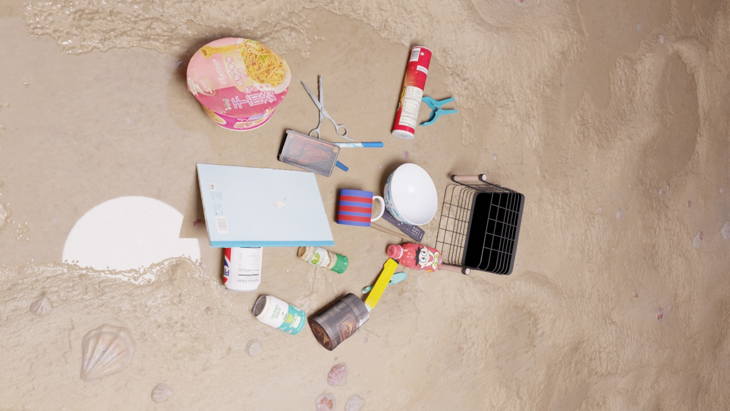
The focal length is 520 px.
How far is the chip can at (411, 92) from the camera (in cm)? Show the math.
Edge pixels: (421, 46), (401, 138)
Real size across the view ≈ 22.3 cm
Size in pixels = √((421 − 401)² + (138 − 46)²) = 94 px
Depth = focal length × real size / size in pixels = 520 × 22.3 / 94 = 123.4 cm
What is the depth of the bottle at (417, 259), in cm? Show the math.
Edge pixels: (386, 250), (441, 261)
Real size across the view ≈ 13.5 cm
Size in pixels = √((441 − 386)² + (261 − 250)²) = 56 px
Depth = focal length × real size / size in pixels = 520 × 13.5 / 56 = 125.4 cm
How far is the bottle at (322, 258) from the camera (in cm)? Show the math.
Edge pixels: (298, 249), (347, 266)
Real size across the view ≈ 11.3 cm
Size in pixels = √((347 − 298)² + (266 − 249)²) = 52 px
Depth = focal length × real size / size in pixels = 520 × 11.3 / 52 = 113.0 cm
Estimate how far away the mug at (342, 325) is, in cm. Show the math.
Edge pixels: (316, 339), (364, 302)
Real size across the view ≈ 13.2 cm
Size in pixels = √((364 − 316)² + (339 − 302)²) = 61 px
Depth = focal length × real size / size in pixels = 520 × 13.2 / 61 = 112.5 cm
